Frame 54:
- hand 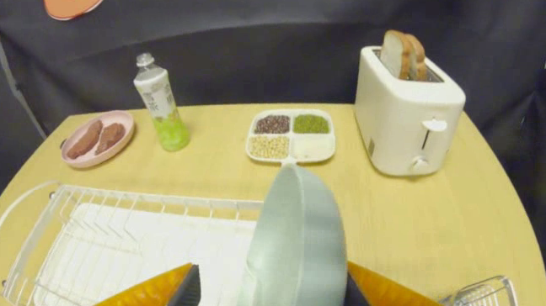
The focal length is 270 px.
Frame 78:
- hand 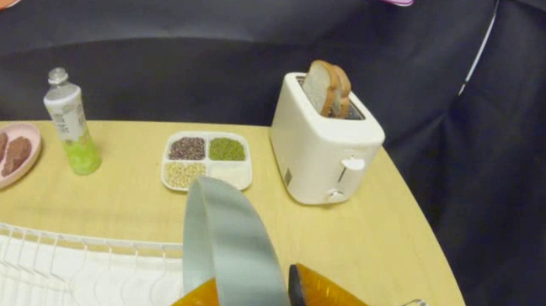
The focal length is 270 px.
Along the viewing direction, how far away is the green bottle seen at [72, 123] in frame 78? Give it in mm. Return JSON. {"result_mm": 334}
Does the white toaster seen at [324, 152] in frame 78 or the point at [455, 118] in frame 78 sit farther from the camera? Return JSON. {"result": "point at [455, 118] in frame 78"}
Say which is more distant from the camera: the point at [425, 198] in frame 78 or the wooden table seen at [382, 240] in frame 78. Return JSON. {"result": "point at [425, 198] in frame 78"}
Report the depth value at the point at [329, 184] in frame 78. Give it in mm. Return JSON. {"result_mm": 400}
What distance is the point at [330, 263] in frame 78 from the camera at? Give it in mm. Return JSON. {"result_mm": 353}
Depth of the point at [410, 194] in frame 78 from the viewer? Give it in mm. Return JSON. {"result_mm": 503}
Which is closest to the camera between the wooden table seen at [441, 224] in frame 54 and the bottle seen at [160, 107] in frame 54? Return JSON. {"result": "wooden table"}
